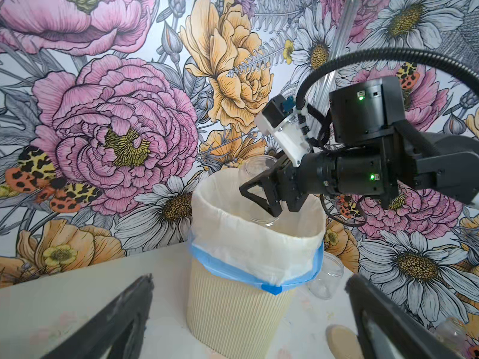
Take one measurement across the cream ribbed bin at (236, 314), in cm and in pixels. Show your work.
Physical size ≈ 17.8 cm
Edge pixels: (188, 301), (276, 328)
Size in the image = sqrt((276 - 188)^2 + (328 - 301)^2) = 92 px
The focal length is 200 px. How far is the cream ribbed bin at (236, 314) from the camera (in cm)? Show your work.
Distance from the camera = focal length * physical size / size in the image = 200 * 17.8 / 92 = 38.7 cm
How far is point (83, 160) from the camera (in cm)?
43.3
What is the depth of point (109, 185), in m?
0.482
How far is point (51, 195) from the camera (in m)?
0.417
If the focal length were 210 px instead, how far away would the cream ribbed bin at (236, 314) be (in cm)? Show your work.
Distance from the camera = focal length * physical size / size in the image = 210 * 17.8 / 92 = 40.6 cm
